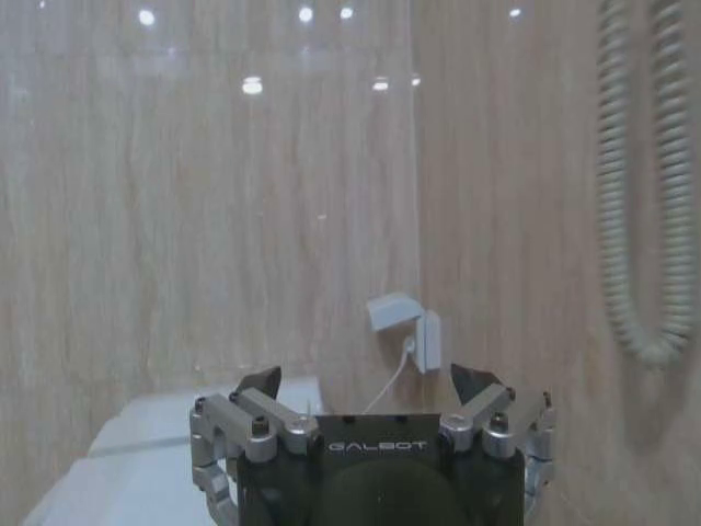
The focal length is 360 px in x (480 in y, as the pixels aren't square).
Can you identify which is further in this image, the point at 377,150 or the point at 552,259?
the point at 377,150

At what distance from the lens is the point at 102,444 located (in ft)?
1.921

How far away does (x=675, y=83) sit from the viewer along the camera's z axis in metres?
0.234

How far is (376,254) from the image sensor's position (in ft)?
2.968

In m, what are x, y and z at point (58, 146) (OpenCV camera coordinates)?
(-0.711, -0.223, 0.845)

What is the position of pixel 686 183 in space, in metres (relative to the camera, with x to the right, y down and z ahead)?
(0.218, -0.042, 0.230)

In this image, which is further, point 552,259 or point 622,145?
point 552,259

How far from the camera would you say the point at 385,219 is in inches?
35.86

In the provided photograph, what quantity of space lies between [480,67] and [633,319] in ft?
1.287

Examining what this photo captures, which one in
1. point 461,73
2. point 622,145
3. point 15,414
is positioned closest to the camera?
point 622,145

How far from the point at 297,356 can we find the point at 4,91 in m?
0.837

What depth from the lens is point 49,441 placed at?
81.5 centimetres

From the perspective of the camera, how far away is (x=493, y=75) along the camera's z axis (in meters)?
0.534

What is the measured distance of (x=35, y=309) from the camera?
82.7 centimetres

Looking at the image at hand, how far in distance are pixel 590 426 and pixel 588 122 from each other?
9.11 inches

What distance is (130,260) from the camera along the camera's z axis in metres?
0.853

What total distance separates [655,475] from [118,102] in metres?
1.095

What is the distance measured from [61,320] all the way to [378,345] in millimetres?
760

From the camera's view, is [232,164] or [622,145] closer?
[622,145]

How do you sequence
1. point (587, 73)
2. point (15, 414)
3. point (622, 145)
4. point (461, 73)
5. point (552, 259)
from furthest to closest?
point (15, 414) → point (461, 73) → point (552, 259) → point (587, 73) → point (622, 145)

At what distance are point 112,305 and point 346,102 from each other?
0.688m

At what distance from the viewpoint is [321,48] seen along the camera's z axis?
0.915m

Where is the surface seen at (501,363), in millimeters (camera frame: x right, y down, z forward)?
(229, 109, 546)
